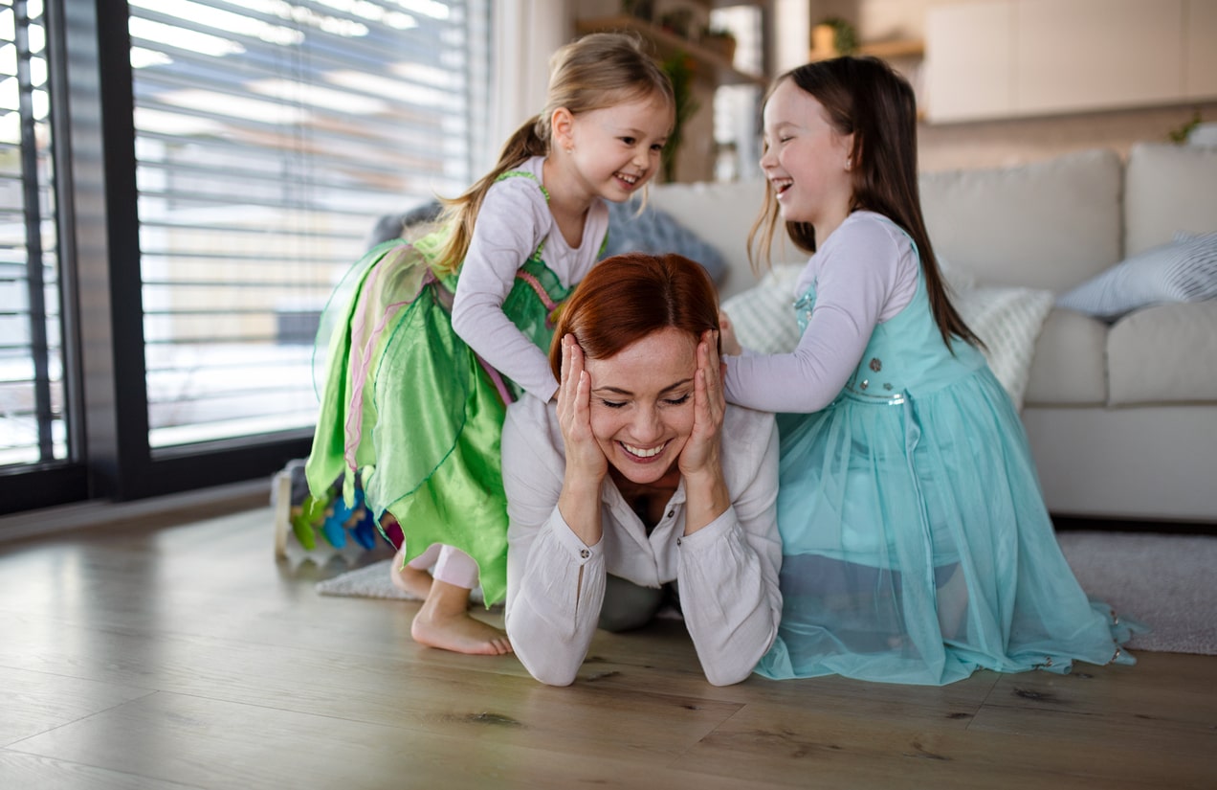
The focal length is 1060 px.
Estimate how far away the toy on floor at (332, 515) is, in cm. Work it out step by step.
Edge pixels: (274, 532), (379, 532)
True size ≈ 21.4 cm
Size in the image = 379 − 274 = 105 px
Distance = focal length × true size ÷ size in the image = 1060 × 21.4 ÷ 105 = 216.0 cm
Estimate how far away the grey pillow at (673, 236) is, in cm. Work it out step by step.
Edge pixels: (607, 232), (726, 265)
True size ≈ 35.7 cm
Size in the image = √((726 − 607)² + (265 − 232)²) = 123 px
Distance = focal length × true size ÷ size in the image = 1060 × 35.7 ÷ 123 = 307.7 cm
